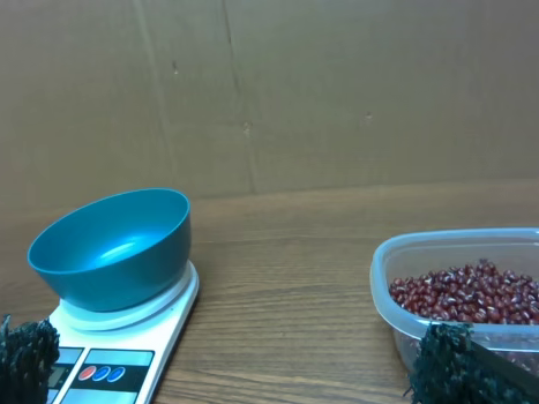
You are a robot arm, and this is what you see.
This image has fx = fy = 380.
Question: How much should the hand move in the plane normal to the approach direction to point right at the white scale @ 117,344?
(A) 11.6 cm right / 18.9 cm up
(B) 11.6 cm left / 18.9 cm up
(C) 11.6 cm left / 18.9 cm down
(D) 11.6 cm right / 18.9 cm down
Answer: (C)

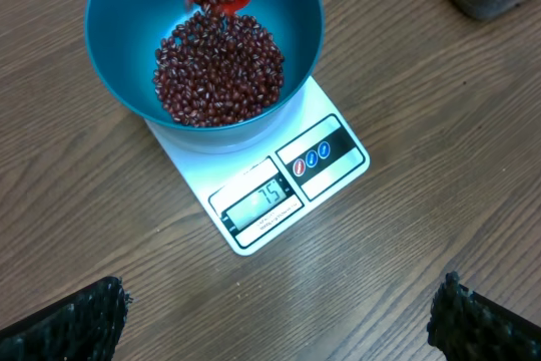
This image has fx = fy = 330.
Question: How much should the hand move in the plane normal to the approach direction to point right at the bowl @ 128,24?
(A) 12.7 cm left / 7.1 cm up
(B) 12.7 cm left / 7.1 cm down
(C) 12.7 cm right / 7.1 cm up
(D) 12.7 cm right / 7.1 cm down
Answer: (A)

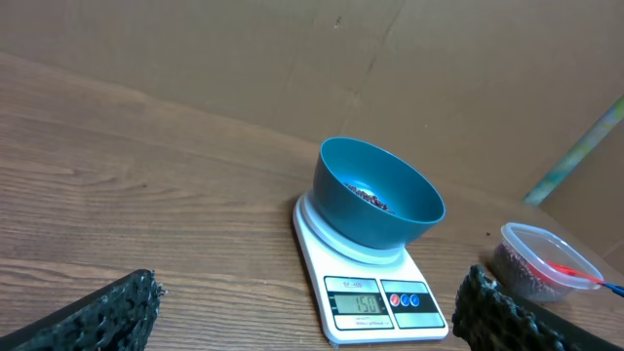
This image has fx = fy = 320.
Question: How much should the hand move in the plane normal to the approach direction to point right at the display @ 352,303?
(A) 3.9 cm right / 17.5 cm up
(B) 3.9 cm left / 17.5 cm up
(C) 3.9 cm right / 17.5 cm down
(D) 3.9 cm left / 17.5 cm down
Answer: (C)

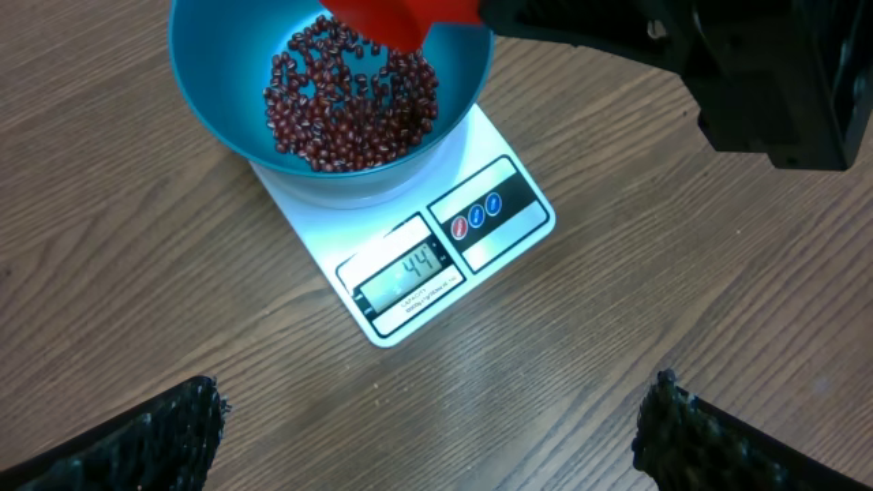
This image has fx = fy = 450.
Question: How much should the hand move in the plane normal to the approach direction to point right at the bowl @ 228,34?
(A) 12.5 cm right / 7.0 cm down
(B) 12.5 cm left / 7.0 cm down
(C) 12.5 cm right / 7.0 cm up
(D) 12.5 cm left / 7.0 cm up
Answer: (D)

